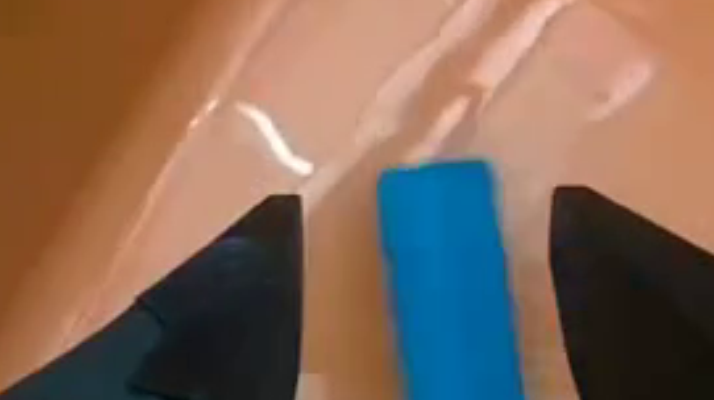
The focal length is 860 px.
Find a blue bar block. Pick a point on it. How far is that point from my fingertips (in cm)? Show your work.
Where the fingertips would meet: at (421, 246), depth ≈ 11.0 cm
Blue bar block: at (443, 243), depth ≈ 16.7 cm
Forward = object depth - fingertip depth = 16.7 - 11.0 = 5.7 cm
Right of the fingertips ≈ 1.0 cm
Down from the fingertips ≈ 1.0 cm
Total distance = √(forward² + right² + down²) = √(5.7² + 1.0² + 1.0²) = 5.9 cm
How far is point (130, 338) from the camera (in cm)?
6.9
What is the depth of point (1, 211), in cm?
17.2
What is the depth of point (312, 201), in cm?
20.2
